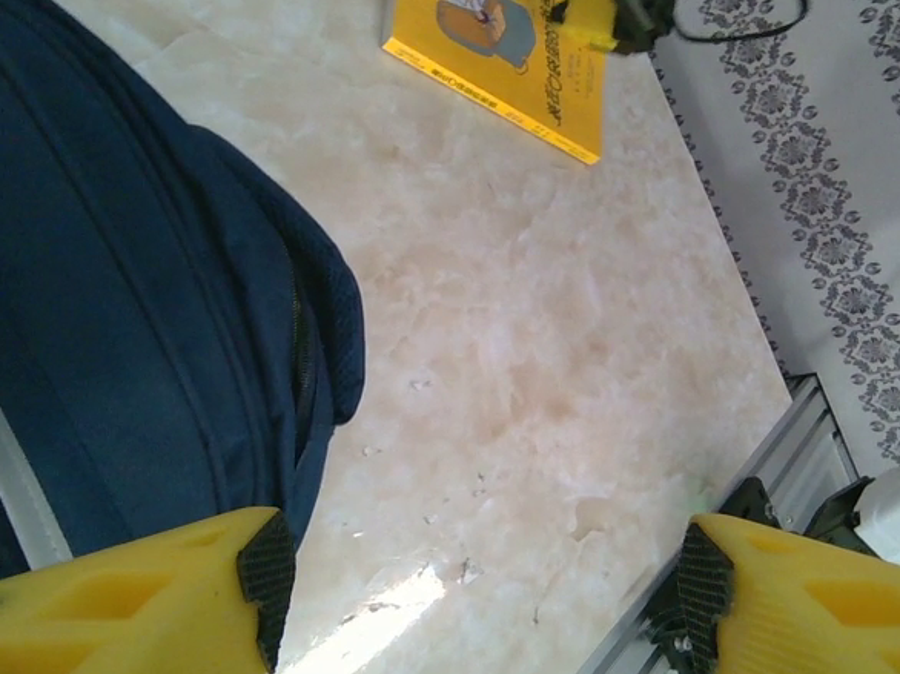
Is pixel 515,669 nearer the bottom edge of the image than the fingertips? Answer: Yes.
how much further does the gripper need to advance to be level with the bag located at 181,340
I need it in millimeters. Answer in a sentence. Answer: The forward offset of the bag located at 181,340 from the gripper's fingertips along the gripper's axis is 122 millimeters.
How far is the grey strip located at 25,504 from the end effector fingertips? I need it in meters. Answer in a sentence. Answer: Right now, the grey strip located at 25,504 is 0.158 meters from the gripper tips.
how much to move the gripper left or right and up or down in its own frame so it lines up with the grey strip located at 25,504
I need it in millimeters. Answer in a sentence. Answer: The alignment correction needed for the grey strip located at 25,504 in the end effector's frame is 135 millimeters to the left and 53 millimeters down.
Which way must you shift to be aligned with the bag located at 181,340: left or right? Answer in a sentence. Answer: The side of the gripper that the bag located at 181,340 is on is the left.
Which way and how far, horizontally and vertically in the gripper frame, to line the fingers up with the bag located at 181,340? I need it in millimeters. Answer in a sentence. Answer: Aligning the claw with the bag located at 181,340 in the gripper frame takes 110 millimeters to the left and 29 millimeters down.
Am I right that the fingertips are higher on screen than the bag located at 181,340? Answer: No.
